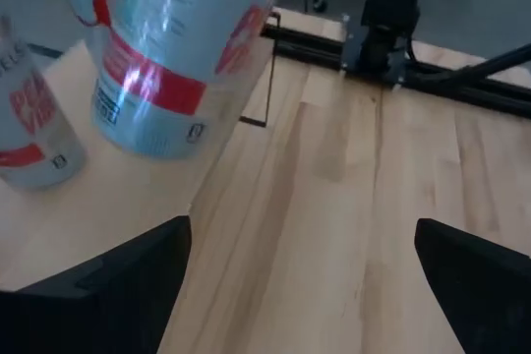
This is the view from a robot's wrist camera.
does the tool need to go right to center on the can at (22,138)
No

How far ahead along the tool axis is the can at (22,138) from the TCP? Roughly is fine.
Roughly 10 cm

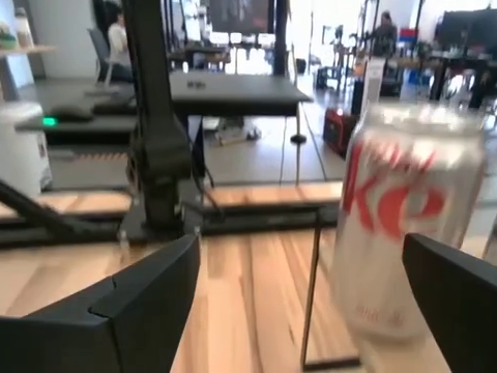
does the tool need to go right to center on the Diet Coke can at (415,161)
Yes

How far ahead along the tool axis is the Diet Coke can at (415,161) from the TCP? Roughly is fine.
Roughly 4 cm

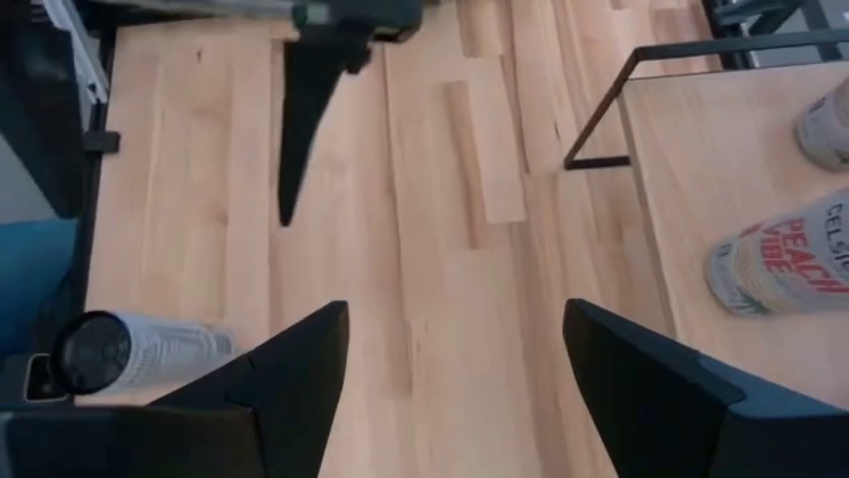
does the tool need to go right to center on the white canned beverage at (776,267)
Yes

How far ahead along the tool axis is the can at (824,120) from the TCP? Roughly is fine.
Roughly 20 cm

